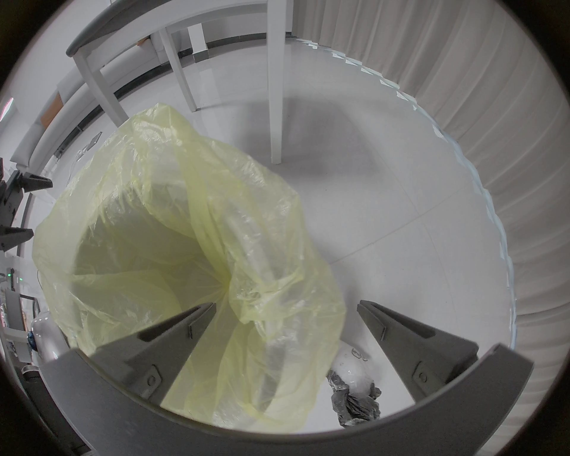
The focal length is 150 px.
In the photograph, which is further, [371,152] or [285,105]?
[285,105]

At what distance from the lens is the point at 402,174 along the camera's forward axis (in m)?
0.412

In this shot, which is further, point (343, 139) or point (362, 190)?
point (343, 139)

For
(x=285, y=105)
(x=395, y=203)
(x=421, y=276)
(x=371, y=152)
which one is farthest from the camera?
(x=285, y=105)

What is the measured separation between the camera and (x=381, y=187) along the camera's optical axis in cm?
38.9

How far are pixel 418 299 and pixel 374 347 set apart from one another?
0.550 feet

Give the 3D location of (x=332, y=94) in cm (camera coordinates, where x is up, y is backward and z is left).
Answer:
(62.6, -55.9, -22.4)

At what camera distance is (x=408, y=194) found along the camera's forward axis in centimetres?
38.8

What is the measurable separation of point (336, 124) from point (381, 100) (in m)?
0.482

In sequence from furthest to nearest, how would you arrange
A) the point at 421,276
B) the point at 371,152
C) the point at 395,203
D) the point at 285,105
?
the point at 285,105
the point at 371,152
the point at 395,203
the point at 421,276

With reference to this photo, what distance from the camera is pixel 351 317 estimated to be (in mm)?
285

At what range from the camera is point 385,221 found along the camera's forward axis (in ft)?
1.165

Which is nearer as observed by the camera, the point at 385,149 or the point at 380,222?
the point at 380,222

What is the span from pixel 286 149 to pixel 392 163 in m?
0.355

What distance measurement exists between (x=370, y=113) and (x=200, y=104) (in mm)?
752

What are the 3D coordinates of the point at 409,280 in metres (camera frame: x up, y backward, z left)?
(-0.131, -0.308, -0.314)

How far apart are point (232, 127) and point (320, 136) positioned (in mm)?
295

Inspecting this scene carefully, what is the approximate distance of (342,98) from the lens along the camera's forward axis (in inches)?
21.63

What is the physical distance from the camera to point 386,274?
31.3 centimetres

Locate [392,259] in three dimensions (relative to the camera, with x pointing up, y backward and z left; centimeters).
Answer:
(-7.5, -32.5, -26.5)

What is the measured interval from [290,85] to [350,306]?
89.7cm

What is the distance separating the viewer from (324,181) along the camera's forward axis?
386mm

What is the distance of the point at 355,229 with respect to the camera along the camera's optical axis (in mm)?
346
